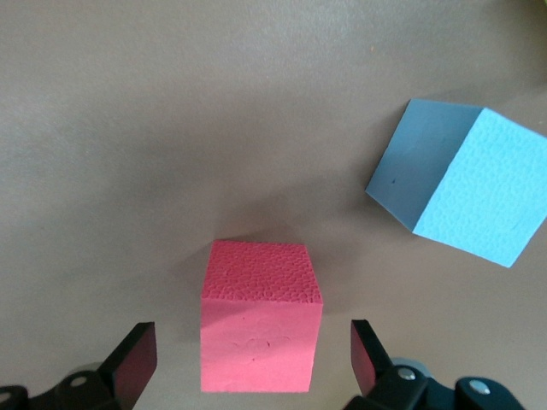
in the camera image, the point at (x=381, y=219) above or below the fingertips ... above
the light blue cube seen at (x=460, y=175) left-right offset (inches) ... right by 4
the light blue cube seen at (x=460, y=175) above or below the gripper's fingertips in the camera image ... above
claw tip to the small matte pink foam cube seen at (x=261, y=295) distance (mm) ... 16
